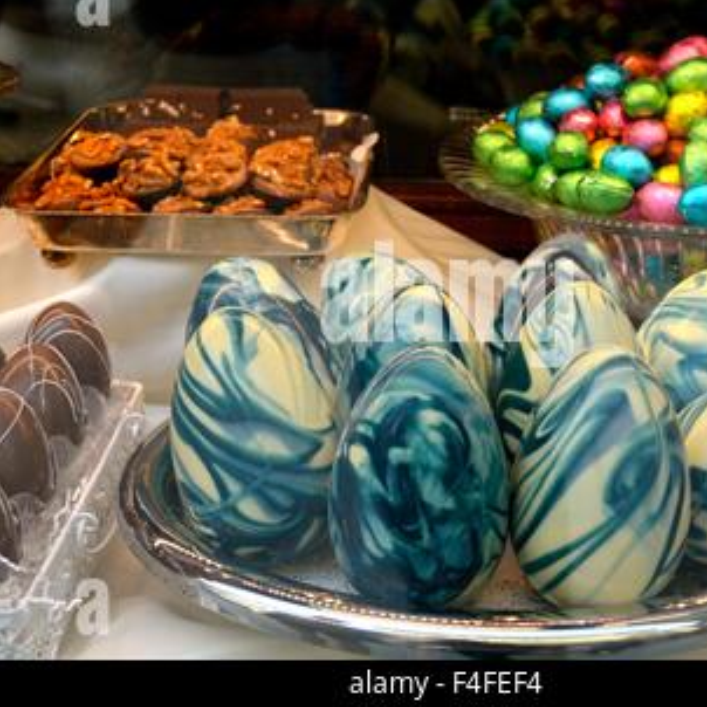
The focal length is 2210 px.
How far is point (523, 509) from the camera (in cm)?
110.0
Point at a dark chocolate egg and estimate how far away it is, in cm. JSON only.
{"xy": [8, 443], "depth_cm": 115.9}
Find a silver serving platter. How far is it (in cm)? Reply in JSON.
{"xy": [485, 616], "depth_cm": 108.5}
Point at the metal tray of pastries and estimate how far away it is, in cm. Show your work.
Position in the image: (200, 176)
Opposite edges: (8, 190), (368, 162)
Apparent span = √((368 - 8)² + (190 - 162)²) = 361 px
True span ≈ 24.5 cm
Depth = focal length × true span / apparent span = 2210 × 24.5 / 361 = 150.0 cm
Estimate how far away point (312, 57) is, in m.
1.635
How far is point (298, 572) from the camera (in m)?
1.129
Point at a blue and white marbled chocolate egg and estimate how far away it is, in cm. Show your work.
Position in the image: (420, 485)
Opposite edges: (413, 605), (427, 347)
Apparent span = √((427 - 413)² + (605 - 347)²) = 258 px
True span ≈ 12.5 cm
Depth = focal length × true span / apparent span = 2210 × 12.5 / 258 = 107.1 cm
